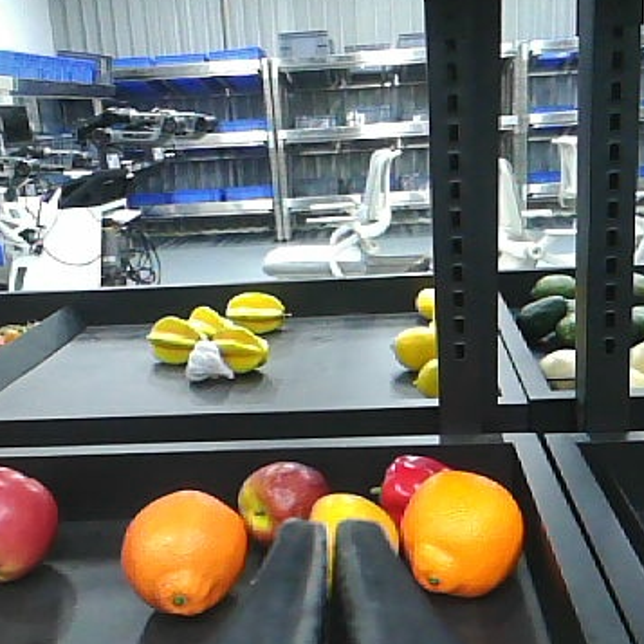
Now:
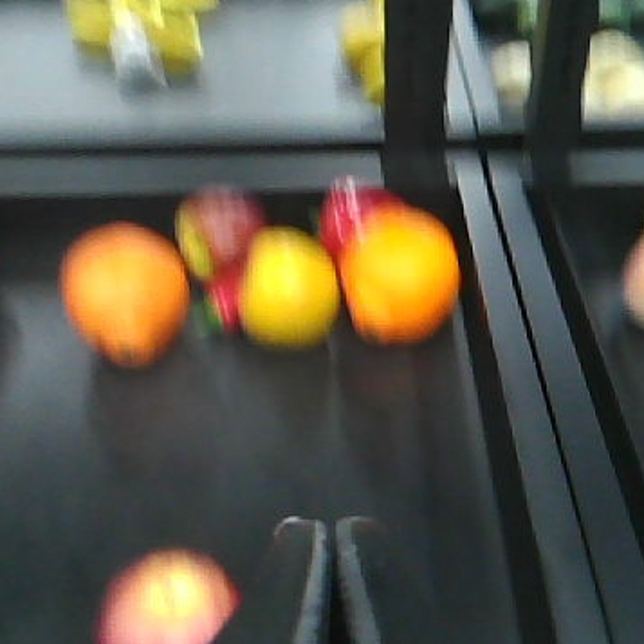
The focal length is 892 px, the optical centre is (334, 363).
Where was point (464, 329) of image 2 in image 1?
[533, 587]
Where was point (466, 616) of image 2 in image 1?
out of view
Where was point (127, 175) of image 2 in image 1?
[194, 445]
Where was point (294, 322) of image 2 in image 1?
hidden
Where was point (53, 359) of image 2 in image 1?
[105, 616]
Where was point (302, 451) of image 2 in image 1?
out of view
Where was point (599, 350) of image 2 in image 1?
out of view
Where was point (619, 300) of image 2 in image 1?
out of view
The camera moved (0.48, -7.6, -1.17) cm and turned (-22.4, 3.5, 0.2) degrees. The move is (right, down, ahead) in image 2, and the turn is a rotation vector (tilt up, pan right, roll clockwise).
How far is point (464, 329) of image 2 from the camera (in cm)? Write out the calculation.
Same point in image 1: (533, 587)
Lens distortion: small
With the camera's turn undone = (533, 587) rotated by (22.4, -3.5, -0.2) degrees = (473, 232)
Disparity in y = 232 - 329 = -97 px
Pixels from centre = 232 - 363 = -131 px
Depth = (focal length * move down - pixels from centre * move ahead) / disparity = (892 * (-7.6) - (-131) * (-1.17)) / (-97) = (-6779.2 - 153.27) / (-97) = -6932.47 / (-97) = 71.5 cm
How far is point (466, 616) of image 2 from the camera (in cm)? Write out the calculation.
Same point in image 1: out of view, so can't triangulate
Estimated depth ~ 50.7 cm
